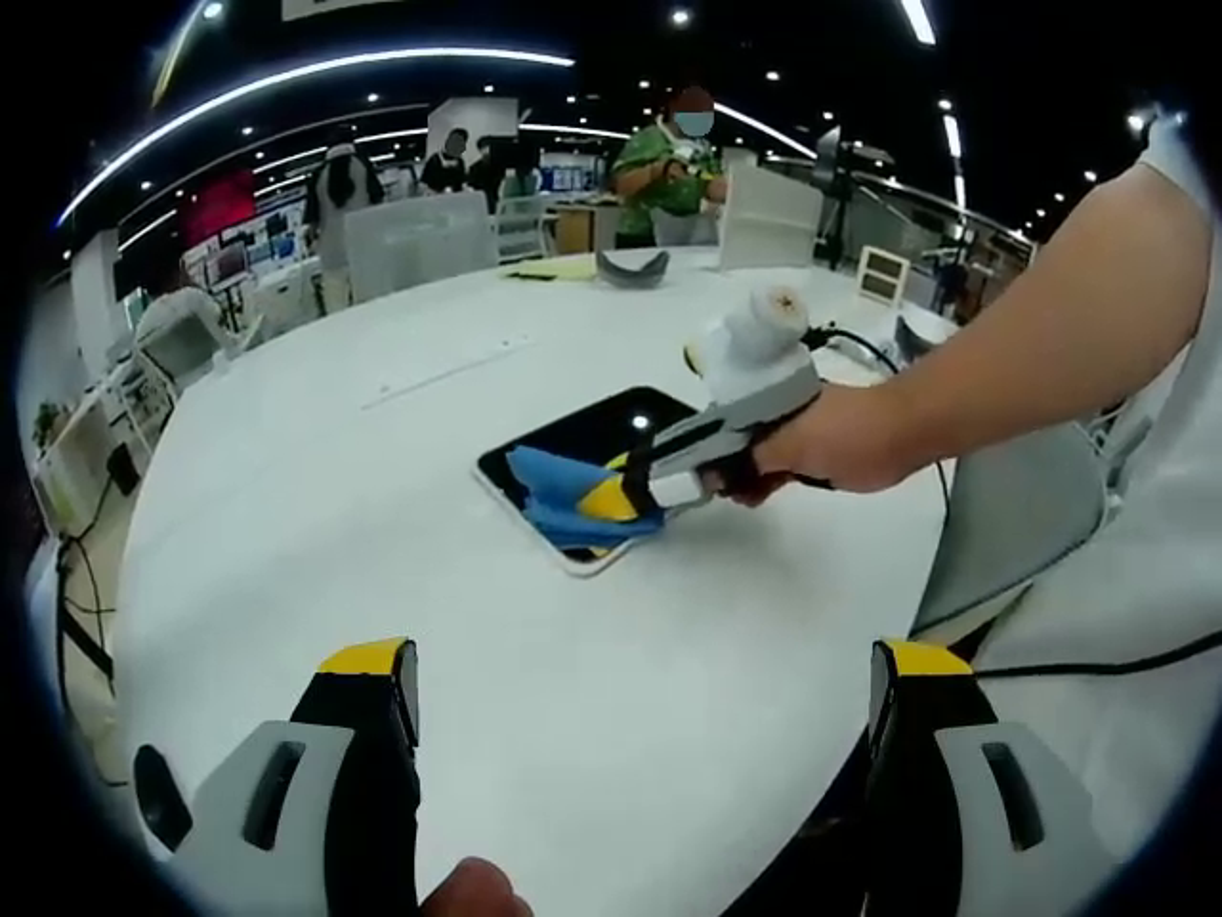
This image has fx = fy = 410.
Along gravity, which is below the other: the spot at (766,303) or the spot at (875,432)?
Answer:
spot at (875,432)
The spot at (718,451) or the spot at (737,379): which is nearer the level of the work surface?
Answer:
spot at (718,451)
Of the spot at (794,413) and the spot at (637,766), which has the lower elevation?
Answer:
spot at (637,766)
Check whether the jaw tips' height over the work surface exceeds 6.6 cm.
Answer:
Yes.
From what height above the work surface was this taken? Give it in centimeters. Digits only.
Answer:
23.6
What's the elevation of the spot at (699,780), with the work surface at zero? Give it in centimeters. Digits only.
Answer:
0.0
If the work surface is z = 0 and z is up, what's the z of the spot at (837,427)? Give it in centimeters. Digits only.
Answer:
12.8
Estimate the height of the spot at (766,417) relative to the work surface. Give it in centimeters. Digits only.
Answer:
11.9
